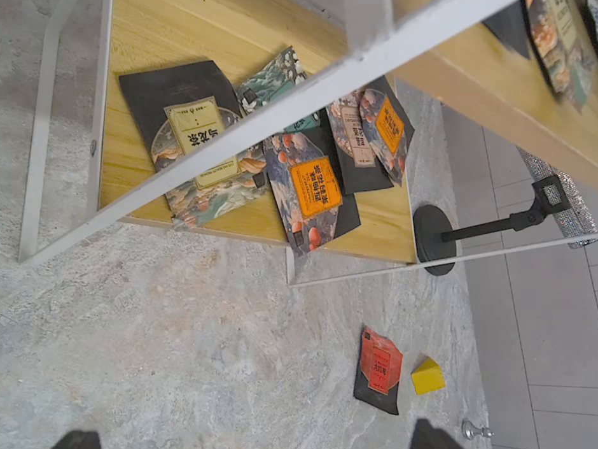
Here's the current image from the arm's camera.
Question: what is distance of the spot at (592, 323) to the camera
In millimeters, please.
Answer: 721 millimeters.

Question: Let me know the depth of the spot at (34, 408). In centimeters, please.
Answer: 30 centimeters.

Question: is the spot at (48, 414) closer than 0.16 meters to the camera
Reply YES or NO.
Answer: NO.

